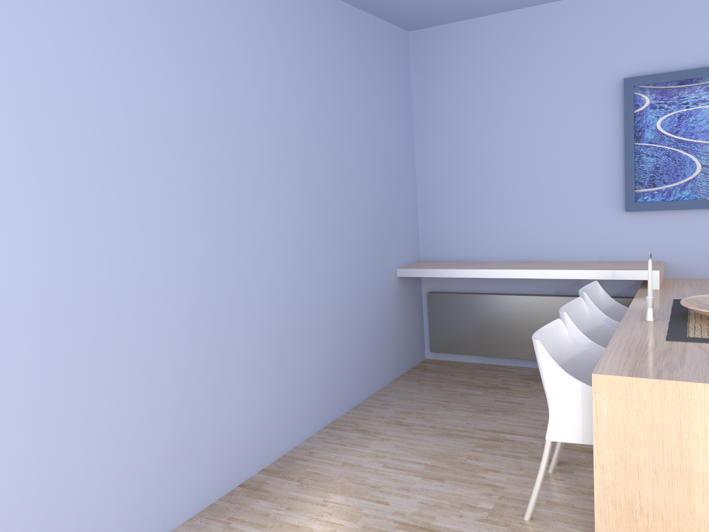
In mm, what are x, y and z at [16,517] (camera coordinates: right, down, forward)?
(-1173, 872, 2133)

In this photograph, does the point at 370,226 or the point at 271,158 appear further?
the point at 370,226

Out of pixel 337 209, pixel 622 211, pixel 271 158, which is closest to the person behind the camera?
pixel 271 158

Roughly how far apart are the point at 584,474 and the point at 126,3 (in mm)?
2999

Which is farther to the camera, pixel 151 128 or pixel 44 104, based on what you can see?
pixel 151 128

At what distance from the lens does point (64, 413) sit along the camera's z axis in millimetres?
2292

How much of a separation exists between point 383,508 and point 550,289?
245 cm

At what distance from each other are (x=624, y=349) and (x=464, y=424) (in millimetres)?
1394

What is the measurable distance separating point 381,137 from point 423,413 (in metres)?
1.99

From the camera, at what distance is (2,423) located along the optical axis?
2089 mm

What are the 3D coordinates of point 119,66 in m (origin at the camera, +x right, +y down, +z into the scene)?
(-0.96, -0.81, 2.50)

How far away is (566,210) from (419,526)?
107 inches

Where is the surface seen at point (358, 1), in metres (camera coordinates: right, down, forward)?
(0.03, -1.75, 4.06)

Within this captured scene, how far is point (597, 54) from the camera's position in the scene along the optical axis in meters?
4.27

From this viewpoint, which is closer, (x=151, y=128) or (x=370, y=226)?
(x=151, y=128)

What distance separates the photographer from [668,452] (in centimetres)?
221

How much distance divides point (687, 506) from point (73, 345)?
2.33 meters

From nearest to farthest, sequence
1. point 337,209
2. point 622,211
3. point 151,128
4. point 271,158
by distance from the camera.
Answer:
point 151,128 → point 271,158 → point 337,209 → point 622,211

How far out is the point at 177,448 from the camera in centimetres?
278

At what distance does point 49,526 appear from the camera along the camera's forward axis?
88.2 inches

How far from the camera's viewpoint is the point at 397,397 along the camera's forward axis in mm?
4310

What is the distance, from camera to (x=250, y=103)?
3.22 metres

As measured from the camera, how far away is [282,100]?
3.47 meters
